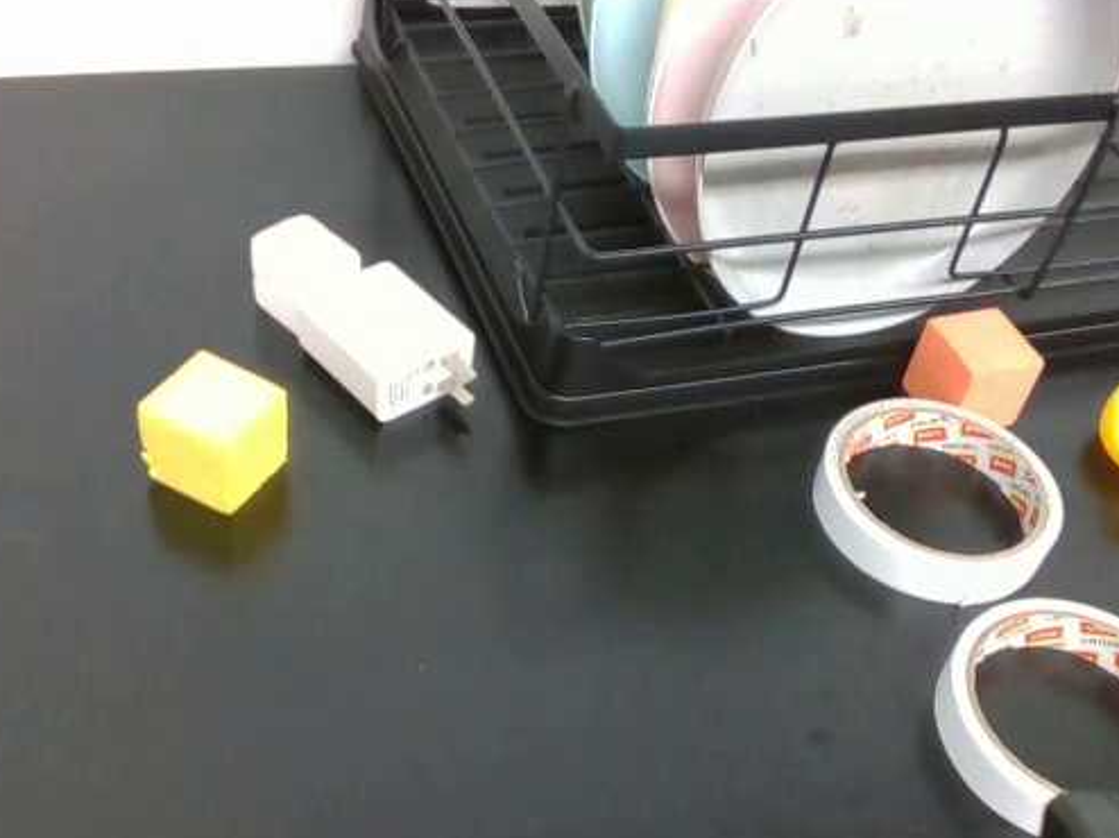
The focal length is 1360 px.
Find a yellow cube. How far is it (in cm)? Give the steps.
Pixel: (214, 424)
Edge pixels: (145, 397), (282, 466)
Size in pixels = sqrt((282 - 145)**2 + (466 - 397)**2) = 153 px
Actual size ~ 5.5 cm
Distance = focal length * actual size / size in pixels = 1360 * 5.5 / 153 = 48.9 cm
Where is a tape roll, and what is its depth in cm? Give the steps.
Pixel: (923, 571)
Edge pixels: (827, 446), (1046, 556)
Size in pixels = sqrt((1046 - 827)**2 + (556 - 446)**2) = 245 px
Actual size ~ 9.3 cm
Distance = focal length * actual size / size in pixels = 1360 * 9.3 / 245 = 51.6 cm
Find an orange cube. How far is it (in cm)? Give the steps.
Pixel: (972, 358)
Edge pixels: (920, 341), (1036, 378)
Size in pixels = sqrt((1036 - 920)**2 + (378 - 341)**2) = 122 px
Actual size ~ 5.1 cm
Distance = focal length * actual size / size in pixels = 1360 * 5.1 / 122 = 56.9 cm
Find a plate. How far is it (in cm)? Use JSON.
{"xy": [918, 41], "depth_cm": 56.9}
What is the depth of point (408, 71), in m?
0.677
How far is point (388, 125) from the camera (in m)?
0.685
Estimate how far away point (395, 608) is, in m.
0.476
